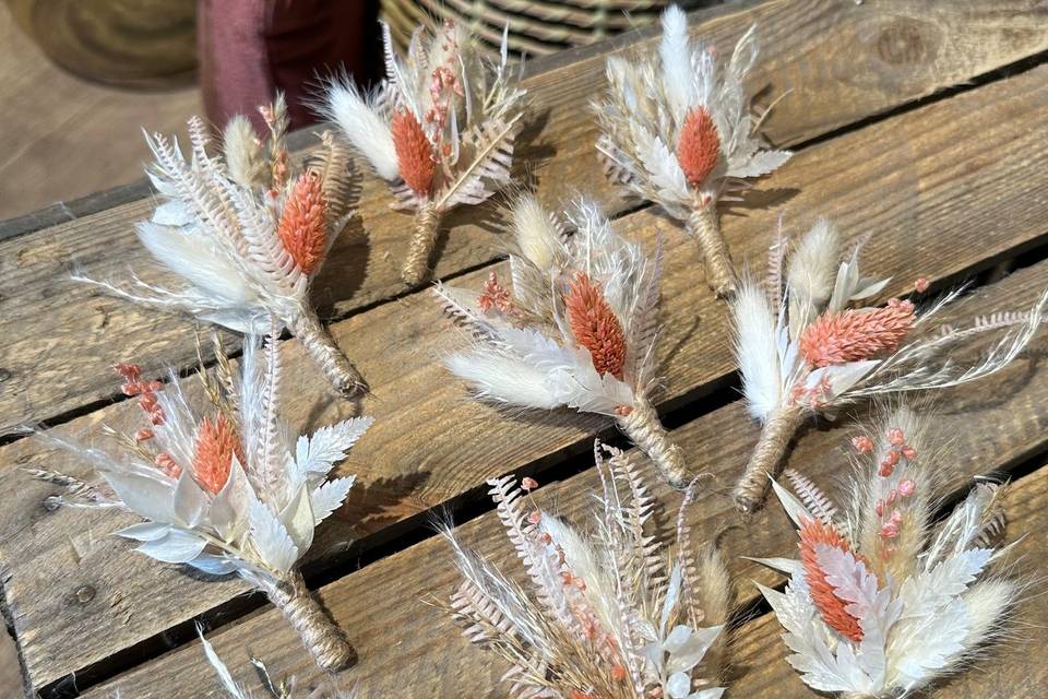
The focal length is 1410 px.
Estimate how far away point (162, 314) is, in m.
0.481
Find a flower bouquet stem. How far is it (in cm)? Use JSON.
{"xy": [766, 458], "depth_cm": 46.0}
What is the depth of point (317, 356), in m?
0.468
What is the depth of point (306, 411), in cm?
46.7
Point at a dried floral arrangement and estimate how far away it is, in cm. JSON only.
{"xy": [223, 485], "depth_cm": 43.2}
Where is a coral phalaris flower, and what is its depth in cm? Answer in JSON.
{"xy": [820, 582], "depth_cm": 42.5}
